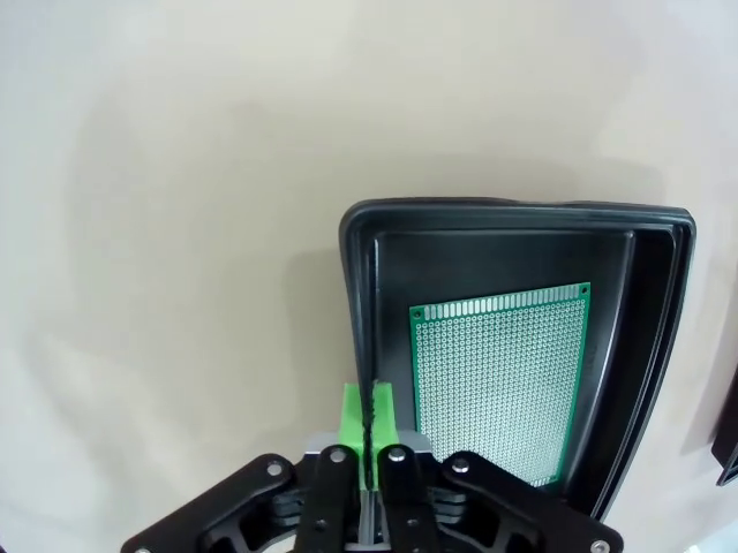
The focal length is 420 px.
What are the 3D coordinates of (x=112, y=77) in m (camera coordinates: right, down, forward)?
(-0.096, -0.077, 0.121)

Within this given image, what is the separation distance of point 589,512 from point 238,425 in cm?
19.3

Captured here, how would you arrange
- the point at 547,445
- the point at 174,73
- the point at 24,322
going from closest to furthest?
the point at 174,73 → the point at 24,322 → the point at 547,445

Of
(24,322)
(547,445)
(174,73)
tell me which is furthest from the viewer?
(547,445)

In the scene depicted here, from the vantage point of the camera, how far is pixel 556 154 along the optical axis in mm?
145

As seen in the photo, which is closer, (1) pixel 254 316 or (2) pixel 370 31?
(2) pixel 370 31

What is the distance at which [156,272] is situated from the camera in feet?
0.482

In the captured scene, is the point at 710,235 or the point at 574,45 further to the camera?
the point at 710,235

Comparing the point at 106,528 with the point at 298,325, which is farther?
the point at 106,528

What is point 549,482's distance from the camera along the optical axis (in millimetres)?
201

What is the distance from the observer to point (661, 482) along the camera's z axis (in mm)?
224

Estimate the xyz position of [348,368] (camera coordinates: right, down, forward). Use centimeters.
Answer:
(-0.8, 3.5, 16.6)

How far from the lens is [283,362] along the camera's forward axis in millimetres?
163

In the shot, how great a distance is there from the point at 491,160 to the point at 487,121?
0.015 metres

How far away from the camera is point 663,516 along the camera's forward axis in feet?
0.801

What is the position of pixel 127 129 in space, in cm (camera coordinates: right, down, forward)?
(-9.0, -5.6, 12.9)

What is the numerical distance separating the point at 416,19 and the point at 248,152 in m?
0.077

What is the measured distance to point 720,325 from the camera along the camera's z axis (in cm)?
18.3

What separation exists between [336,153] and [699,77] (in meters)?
0.180

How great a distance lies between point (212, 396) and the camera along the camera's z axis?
6.55 inches

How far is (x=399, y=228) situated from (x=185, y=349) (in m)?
0.103

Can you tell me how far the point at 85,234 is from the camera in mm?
139

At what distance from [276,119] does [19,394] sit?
197 millimetres
